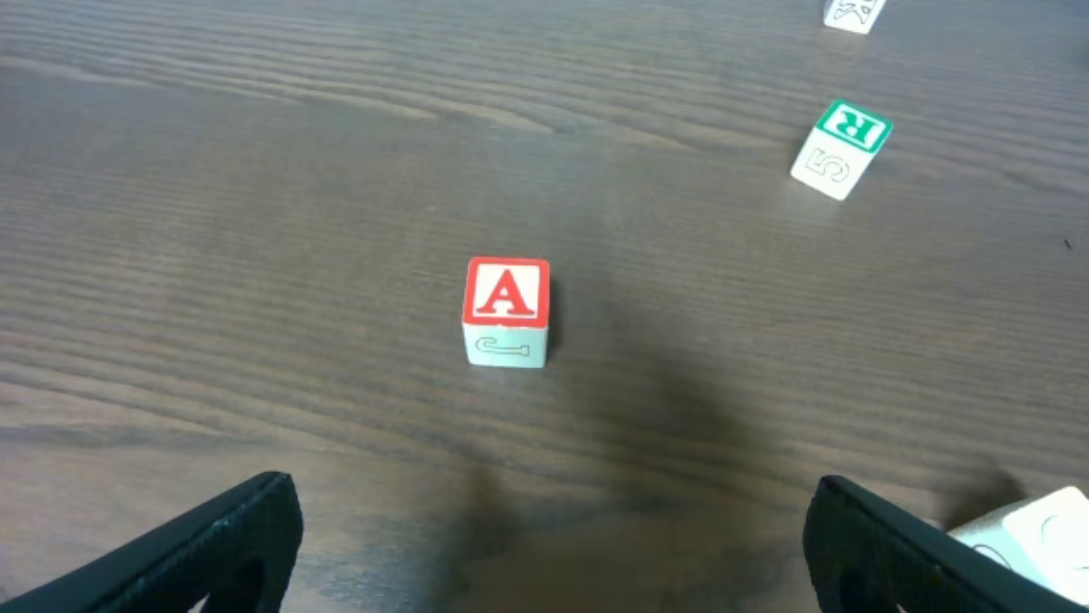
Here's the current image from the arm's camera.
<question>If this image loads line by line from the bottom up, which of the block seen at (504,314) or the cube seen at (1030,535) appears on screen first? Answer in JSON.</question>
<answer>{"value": "the cube"}</answer>
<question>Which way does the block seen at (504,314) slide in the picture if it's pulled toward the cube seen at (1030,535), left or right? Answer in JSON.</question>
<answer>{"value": "right"}</answer>
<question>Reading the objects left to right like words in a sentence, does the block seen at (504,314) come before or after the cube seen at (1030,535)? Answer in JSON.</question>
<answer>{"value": "before"}</answer>
